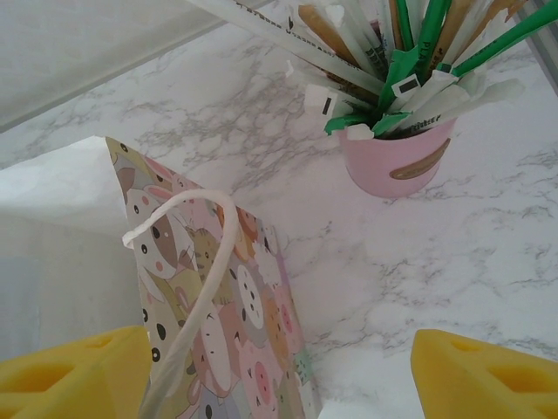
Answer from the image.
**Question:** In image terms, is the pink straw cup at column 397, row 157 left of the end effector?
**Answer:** No.

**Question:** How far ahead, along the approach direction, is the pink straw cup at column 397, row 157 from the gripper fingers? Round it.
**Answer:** Close to 20 cm.

